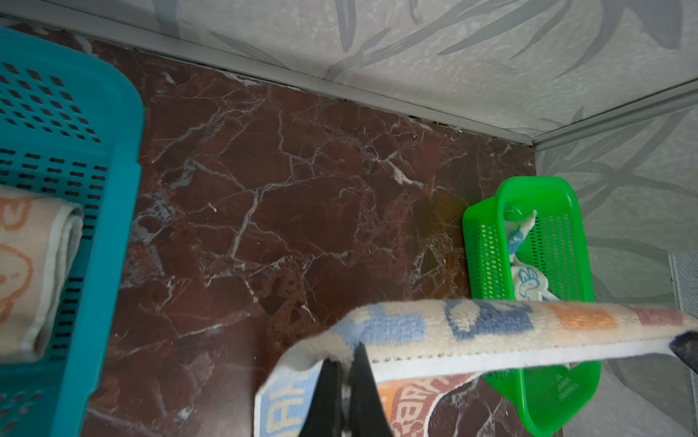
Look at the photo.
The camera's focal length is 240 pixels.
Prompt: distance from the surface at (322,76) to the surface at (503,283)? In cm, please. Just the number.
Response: 40.3

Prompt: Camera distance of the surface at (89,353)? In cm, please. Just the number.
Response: 15.2

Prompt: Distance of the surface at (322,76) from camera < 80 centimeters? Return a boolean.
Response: True

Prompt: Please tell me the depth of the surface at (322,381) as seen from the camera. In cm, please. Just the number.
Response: 7.3

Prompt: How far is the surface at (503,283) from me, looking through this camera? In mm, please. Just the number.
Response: 366

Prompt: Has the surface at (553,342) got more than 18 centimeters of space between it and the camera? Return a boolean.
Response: False

